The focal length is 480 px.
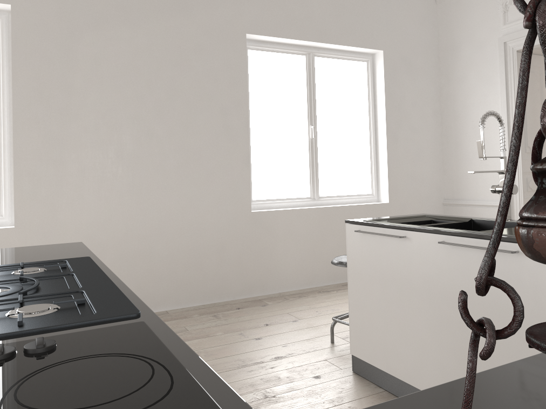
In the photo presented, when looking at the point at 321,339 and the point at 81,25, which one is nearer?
the point at 321,339

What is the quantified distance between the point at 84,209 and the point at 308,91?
2.63 metres

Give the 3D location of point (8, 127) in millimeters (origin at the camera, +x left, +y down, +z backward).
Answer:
(2168, -631, -3866)

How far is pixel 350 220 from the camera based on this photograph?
9.17 ft

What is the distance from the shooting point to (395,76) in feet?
18.1

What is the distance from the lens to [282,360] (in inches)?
121

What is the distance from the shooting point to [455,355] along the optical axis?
7.14ft

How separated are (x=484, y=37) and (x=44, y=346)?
5.65 meters

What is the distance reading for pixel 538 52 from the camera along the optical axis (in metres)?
5.03

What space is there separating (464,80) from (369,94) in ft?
3.69

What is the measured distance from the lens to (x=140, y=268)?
423 centimetres

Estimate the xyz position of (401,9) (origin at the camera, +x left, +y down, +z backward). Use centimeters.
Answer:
(-154, -232, -553)

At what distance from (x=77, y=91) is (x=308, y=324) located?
2.68 meters

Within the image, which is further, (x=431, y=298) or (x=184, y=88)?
(x=184, y=88)

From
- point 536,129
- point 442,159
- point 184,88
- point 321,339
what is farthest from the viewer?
point 442,159

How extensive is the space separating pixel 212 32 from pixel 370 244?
2.83 m

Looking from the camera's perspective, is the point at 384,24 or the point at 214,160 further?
the point at 384,24

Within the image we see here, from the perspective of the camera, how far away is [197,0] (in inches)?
172

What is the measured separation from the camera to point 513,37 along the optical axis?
16.0 ft

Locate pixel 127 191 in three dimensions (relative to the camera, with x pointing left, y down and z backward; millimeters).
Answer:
(1270, -114, -4153)

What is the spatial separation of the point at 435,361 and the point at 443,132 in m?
4.15

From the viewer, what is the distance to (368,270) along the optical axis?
2.68 meters

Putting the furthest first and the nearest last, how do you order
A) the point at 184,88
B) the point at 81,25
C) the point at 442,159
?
the point at 442,159, the point at 184,88, the point at 81,25
